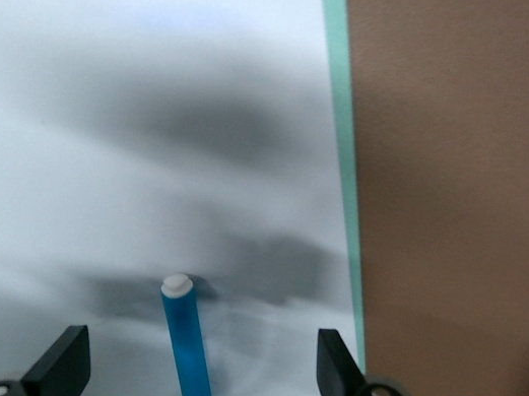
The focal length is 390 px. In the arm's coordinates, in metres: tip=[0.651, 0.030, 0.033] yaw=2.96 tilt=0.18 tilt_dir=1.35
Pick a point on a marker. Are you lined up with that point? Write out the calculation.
Marker: pixel (190, 355)
Spot straight below the gripper: (211, 294)
Offset right in the image: about -0.010 m
Offset up in the image: about -0.027 m
Image right, in the arm's axes = (cos(yaw), sin(yaw)) = (cos(2.96), sin(2.96)) = (-0.984, 0.181)
Image up, in the arm's axes = (-sin(yaw), cos(yaw)) = (-0.181, -0.984)
Move = offset right * image right + offset up * image up = -0.010 * (-0.984, 0.181) + (-0.027) * (-0.181, -0.984) = (0.015, 0.025) m
Target = tip + move = (0.651, 0.030) + (0.015, 0.025) = (0.666, 0.055) m
Length of the move = sqrt(0.015^2 + 0.025^2) = 0.029 m
Lined up (within 0.02 m)? 0.029 >= 0.02, so no
